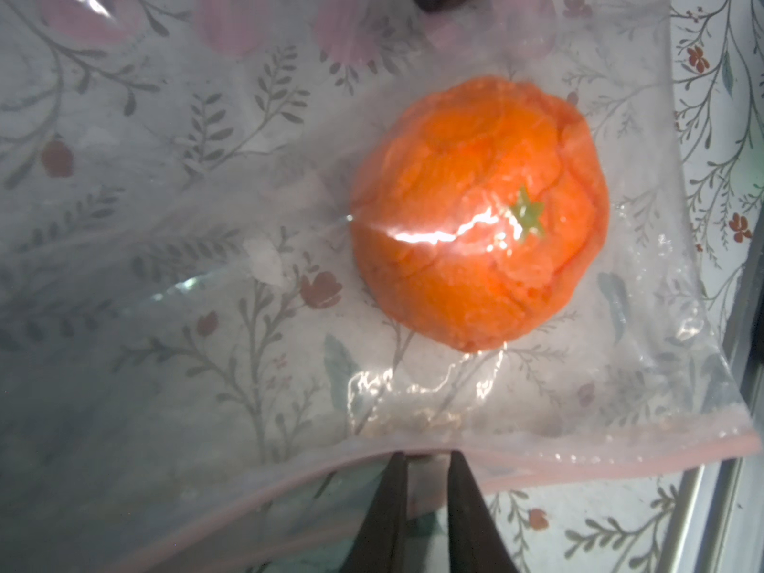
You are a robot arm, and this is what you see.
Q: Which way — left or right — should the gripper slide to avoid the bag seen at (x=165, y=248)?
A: right
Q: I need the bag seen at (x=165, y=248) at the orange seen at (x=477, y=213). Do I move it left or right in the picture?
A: right
